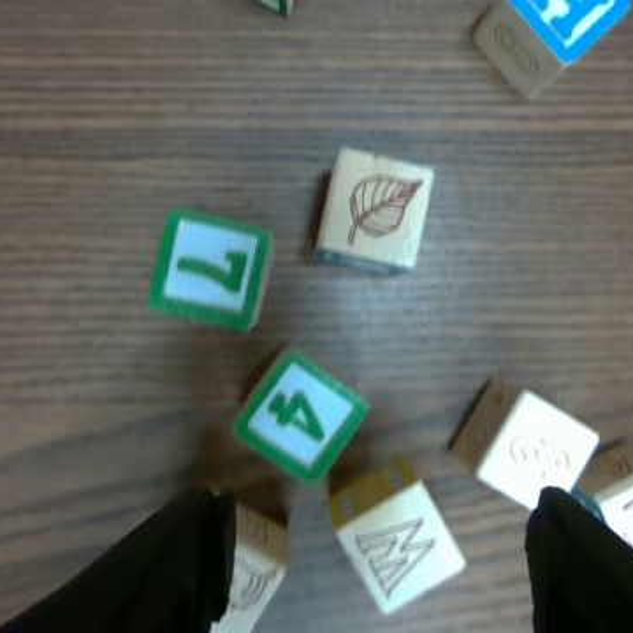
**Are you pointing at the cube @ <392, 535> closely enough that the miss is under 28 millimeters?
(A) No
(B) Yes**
A

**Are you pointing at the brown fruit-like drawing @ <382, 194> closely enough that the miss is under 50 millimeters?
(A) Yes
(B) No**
A

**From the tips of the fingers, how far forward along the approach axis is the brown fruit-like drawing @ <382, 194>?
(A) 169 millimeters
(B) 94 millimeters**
B

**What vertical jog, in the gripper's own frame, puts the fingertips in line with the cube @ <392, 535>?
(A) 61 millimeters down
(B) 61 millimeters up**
A

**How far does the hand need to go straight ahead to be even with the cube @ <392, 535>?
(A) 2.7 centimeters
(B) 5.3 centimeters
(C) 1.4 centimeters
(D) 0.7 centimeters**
B

